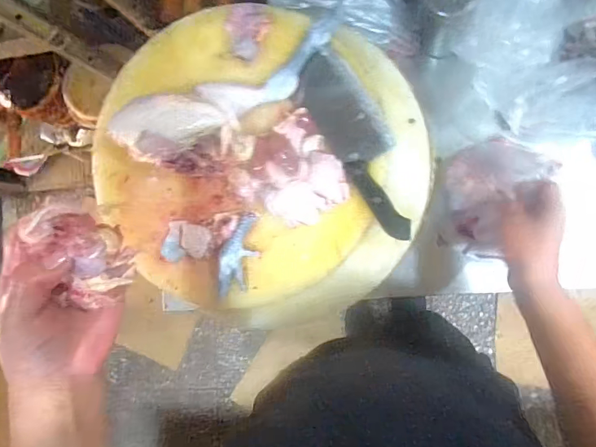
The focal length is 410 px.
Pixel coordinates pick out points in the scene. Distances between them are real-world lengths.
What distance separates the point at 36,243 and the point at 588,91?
0.635 m

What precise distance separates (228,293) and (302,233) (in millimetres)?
128

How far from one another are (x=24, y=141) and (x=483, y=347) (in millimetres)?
1462

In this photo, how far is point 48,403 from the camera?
13.68 inches

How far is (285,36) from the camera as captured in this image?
22.44 inches

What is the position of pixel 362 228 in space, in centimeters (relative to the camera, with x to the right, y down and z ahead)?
(8.6, 0.7, 53.0)

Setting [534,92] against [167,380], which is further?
[167,380]

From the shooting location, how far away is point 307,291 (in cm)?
54.9

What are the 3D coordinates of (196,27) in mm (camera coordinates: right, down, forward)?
(-148, -290, 608)

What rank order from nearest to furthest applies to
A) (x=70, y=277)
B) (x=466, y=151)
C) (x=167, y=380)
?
(x=70, y=277) → (x=466, y=151) → (x=167, y=380)

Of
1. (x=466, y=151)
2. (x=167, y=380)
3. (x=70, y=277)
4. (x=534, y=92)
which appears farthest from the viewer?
(x=167, y=380)

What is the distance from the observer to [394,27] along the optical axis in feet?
2.066

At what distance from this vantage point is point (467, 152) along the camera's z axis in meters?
0.601

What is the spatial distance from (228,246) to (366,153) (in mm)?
217

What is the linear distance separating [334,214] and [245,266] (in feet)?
0.455

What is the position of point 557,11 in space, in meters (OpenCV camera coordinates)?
(0.341, -0.279, 0.492)

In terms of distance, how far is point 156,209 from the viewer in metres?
0.608

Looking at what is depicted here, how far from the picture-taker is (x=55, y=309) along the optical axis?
34.7 centimetres

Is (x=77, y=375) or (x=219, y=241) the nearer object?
(x=77, y=375)

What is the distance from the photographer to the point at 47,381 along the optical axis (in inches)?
13.63

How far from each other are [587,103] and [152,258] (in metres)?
0.637

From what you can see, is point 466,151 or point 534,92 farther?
point 466,151

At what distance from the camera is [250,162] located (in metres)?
0.535
